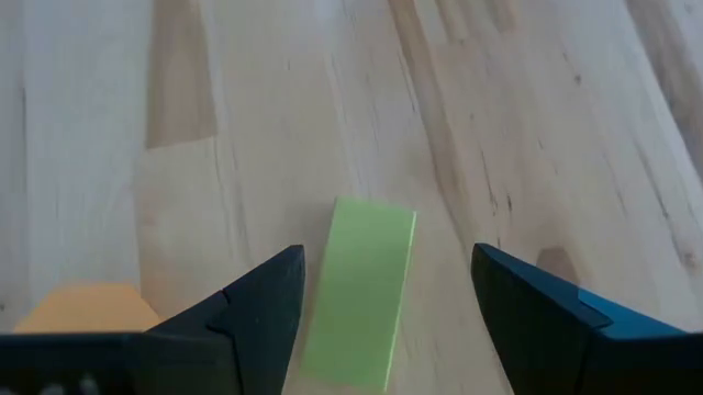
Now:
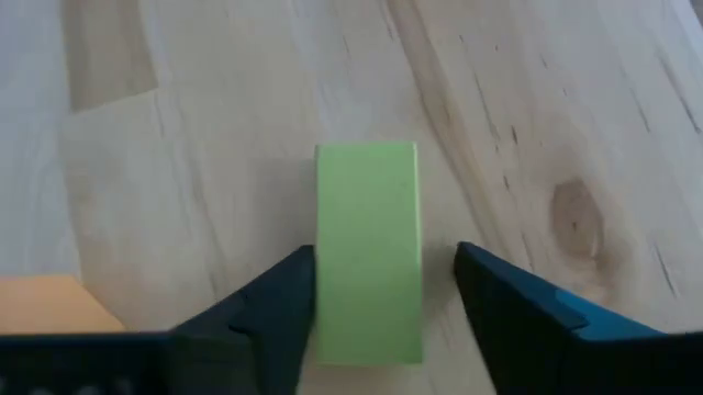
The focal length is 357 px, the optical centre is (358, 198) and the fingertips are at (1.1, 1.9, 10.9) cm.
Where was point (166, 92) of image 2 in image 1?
[224, 139]
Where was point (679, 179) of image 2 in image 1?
[644, 254]
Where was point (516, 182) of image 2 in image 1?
[508, 244]
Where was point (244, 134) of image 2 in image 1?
[283, 180]
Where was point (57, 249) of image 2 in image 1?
[123, 260]
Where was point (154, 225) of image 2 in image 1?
[202, 247]
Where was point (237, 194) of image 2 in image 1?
[272, 229]
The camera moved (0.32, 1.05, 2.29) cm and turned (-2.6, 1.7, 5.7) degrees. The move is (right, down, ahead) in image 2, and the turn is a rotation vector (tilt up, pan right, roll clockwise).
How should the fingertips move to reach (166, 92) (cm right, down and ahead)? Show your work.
In image 1: (224, 139)
Lens distortion: small
Without the rotation = (224, 139) rotated by (2.6, -1.7, -5.7) degrees = (205, 136)
Disparity in y = 136 - 92 = 44 px
Pixels from centre = 136 - 198 = -62 px
Depth = (focal length * move down - pixels from centre * move ahead) / disparity = (357 * 1.05 - (-62) * 2.29) / 44 = (374.85 - (-141.98)) / 44 = 516.83 / 44 = 11.7 cm
Right of the camera = (x - centre x) * depth / focal length = (166 - 358) * 11.7 / 357 = -6.3 cm
Down from the camera = (y - centre y) * depth / focal length = (92 - 198) * 11.7 / 357 = -3.5 cm
Offset = (right, down, depth) - fingertips = (-6.3, -3.5, 11.7) - (1.1, 1.9, 10.9) = (-7.4, -5.4, 0.8) cm
Between the fingers? no
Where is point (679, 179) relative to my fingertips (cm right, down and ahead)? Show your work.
In image 1: (644, 254)
Lens distortion: small
Without the rotation = (644, 254) rotated by (2.6, -1.7, -5.7) degrees = (629, 209)
Disparity in x = 629 - 679 = -50 px
Pixels from centre = 629 - 358 = 271 px
Depth = (focal length * move right - pixels from centre * move ahead) / disparity = (357 * 0.32 - 271 * 2.29) / (-50) = (114.24 - 620.59) / (-50) = -506.35 / (-50) = 10.1 cm
Right of the camera = (x - centre x) * depth / focal length = (679 - 358) * 10.1 / 357 = 9.1 cm
Down from the camera = (y - centre y) * depth / focal length = (179 - 198) * 10.1 / 357 = -0.5 cm
Offset = (right, down, depth) - fingertips = (9.1, -0.5, 10.1) - (1.1, 1.9, 10.9) = (8.0, -2.4, -0.8) cm
Between the fingers? no
